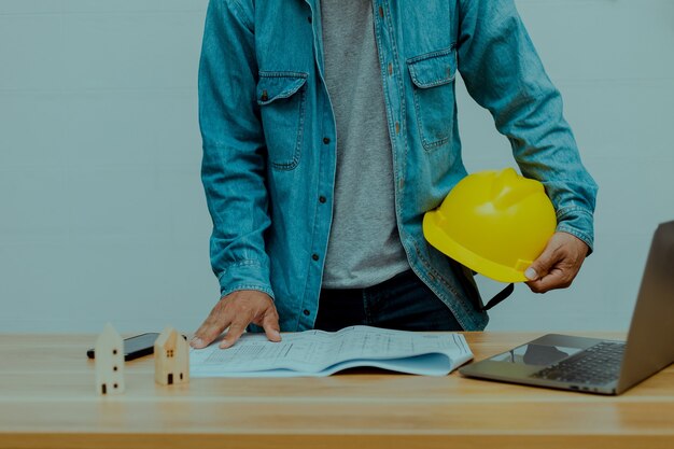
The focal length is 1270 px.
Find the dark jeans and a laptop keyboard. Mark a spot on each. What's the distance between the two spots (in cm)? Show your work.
Dark jeans: pixel (385, 307), depth ~ 280.6 cm
Laptop keyboard: pixel (588, 365), depth ~ 216.2 cm
Offset in the image plane ~ 32.4 cm
Depth offset = 280.6 - 216.2 = 64.4 cm
Straight-line distance = sqrt(offset in the image plane**2 + depth offset**2) = sqrt(32.4**2 + 64.4**2) = 72.1 cm
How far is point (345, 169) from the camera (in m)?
2.84
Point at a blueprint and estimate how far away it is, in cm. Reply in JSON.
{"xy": [332, 354], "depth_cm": 225.8}
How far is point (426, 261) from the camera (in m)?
2.83
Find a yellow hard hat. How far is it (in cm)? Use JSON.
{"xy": [493, 224], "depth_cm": 256.4}
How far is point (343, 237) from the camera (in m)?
2.84
